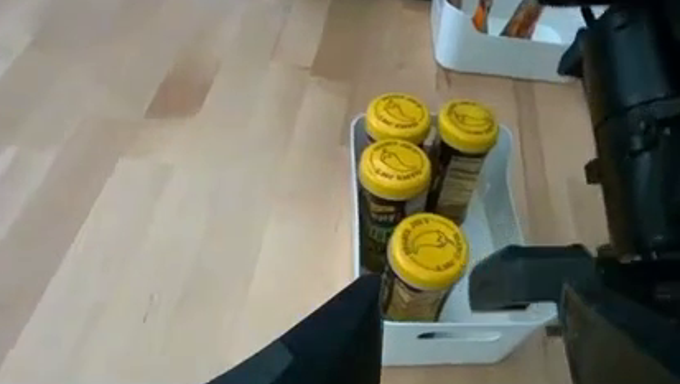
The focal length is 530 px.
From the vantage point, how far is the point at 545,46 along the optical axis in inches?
23.48

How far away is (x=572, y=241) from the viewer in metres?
0.480

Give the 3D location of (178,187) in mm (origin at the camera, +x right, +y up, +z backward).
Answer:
(-138, 4, -486)

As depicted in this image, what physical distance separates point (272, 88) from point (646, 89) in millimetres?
428

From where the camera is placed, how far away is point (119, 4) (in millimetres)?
656

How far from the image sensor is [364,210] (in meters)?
0.390

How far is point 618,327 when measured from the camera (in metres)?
0.075

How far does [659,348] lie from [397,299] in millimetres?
280

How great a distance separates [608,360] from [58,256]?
437 millimetres

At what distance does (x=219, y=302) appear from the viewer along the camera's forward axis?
417mm

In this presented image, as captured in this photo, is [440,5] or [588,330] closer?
[588,330]

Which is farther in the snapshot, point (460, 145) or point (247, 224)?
point (247, 224)

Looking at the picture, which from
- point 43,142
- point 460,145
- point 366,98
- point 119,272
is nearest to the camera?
point 460,145

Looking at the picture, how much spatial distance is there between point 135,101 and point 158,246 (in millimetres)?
178

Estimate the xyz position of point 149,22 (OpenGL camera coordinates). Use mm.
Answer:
(-212, 191, -639)

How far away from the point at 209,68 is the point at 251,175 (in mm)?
161

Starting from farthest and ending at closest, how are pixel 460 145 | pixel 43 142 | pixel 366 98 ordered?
pixel 366 98 → pixel 43 142 → pixel 460 145

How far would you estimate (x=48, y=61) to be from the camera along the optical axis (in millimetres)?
581

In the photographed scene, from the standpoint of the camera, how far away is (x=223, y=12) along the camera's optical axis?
0.665m

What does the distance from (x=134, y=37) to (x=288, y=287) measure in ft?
1.175

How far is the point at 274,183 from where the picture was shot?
0.498 m

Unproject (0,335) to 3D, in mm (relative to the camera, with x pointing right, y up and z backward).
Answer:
(-228, -98, -390)

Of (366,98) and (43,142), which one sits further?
(366,98)
